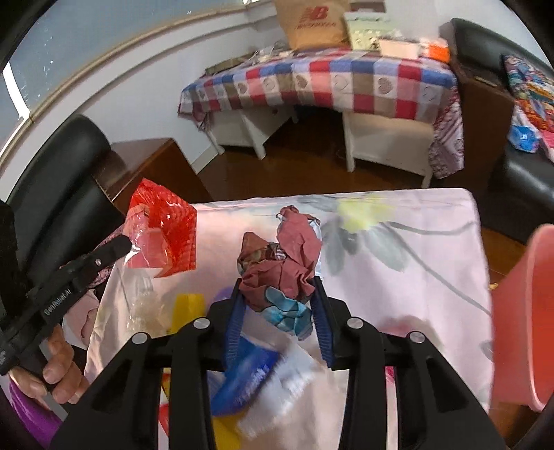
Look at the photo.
Query: How much farther into the scene does point (335, 253) lie than point (158, 230)? Give it in cm. Number only.
Result: 3.5
Query: Point (138, 190) is how far from the camera? Give it in cm. Number only.
Result: 16.8
Query: Could you check which is nearer to the camera, point (311, 52) or point (338, 151)?
Result: point (311, 52)
Query: Tell me the distance from the viewpoint to point (178, 117). Give it in cm. Number only.
Result: 105.7
Query: I'd like the distance from the camera to point (333, 113). Give it in cm. Number only.
Result: 129.7
